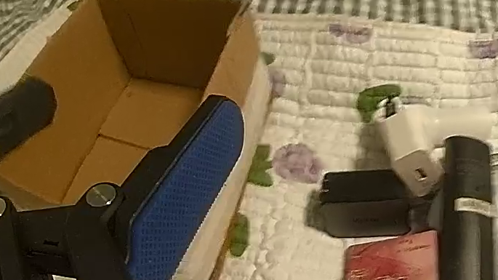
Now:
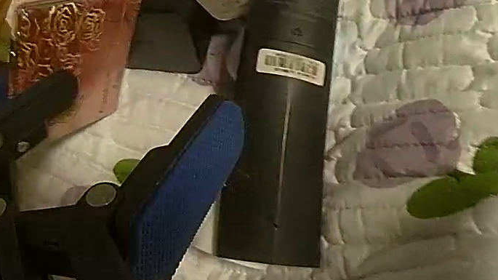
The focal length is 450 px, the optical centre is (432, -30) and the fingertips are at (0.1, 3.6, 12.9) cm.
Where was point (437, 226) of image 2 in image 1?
out of view
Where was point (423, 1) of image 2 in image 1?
out of view
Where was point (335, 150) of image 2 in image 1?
out of view
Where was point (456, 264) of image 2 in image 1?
out of view
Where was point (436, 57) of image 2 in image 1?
out of view
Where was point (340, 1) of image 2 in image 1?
[490, 176]
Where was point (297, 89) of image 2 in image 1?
[481, 219]
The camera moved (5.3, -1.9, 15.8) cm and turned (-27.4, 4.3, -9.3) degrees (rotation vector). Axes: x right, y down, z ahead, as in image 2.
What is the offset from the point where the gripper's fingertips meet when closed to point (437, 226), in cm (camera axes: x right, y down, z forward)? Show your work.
Same point in image 1: out of view, so can't triangulate
Estimated depth ≈ 13.8 cm
Right of the camera ≈ 0.2 cm
Down from the camera ≈ 8.9 cm
From the fingertips = (right, down, depth) − fingertips = (0.2, 8.9, 13.8) − (0.1, 3.6, 12.9) = (0.1, 5.3, 0.9) cm
Between the fingers? no
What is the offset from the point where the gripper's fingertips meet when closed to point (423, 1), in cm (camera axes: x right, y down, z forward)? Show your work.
Same point in image 1: out of view, so can't triangulate
Estimated depth ≈ 22.0 cm
Right of the camera = (x − centre x) × depth ÷ focal length = (423 − 432) × 22.0 ÷ 450 = -0.4 cm
Down from the camera = (y − centre y) × depth ÷ focal length = (1 − (-30)) × 22.0 ÷ 450 = 1.5 cm
From the fingertips = (right, down, depth) − fingertips = (-0.4, 1.5, 22.0) − (0.1, 3.6, 12.9) = (-0.5, -2.1, 9.1) cm
Between the fingers? no
